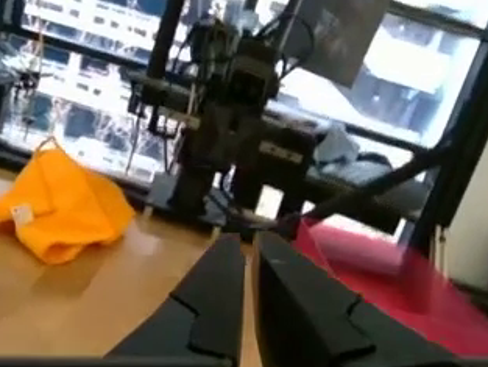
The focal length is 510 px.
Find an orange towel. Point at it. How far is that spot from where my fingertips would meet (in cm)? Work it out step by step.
Where the fingertips would meet: pixel (241, 265), depth ≈ 11.0 cm
Orange towel: pixel (63, 205), depth ≈ 58.6 cm
Ahead = object depth - fingertip depth = 58.6 - 11.0 = 47.6 cm
Right of the fingertips ≈ -16.2 cm
Down from the fingertips ≈ 1.3 cm
Total distance = √(ahead² + right² + down²) = √(47.6² + (-16.2)² + 1.3²) = 50.3 cm
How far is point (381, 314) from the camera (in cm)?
6.8
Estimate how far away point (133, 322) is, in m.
0.476
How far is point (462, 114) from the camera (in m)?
0.751
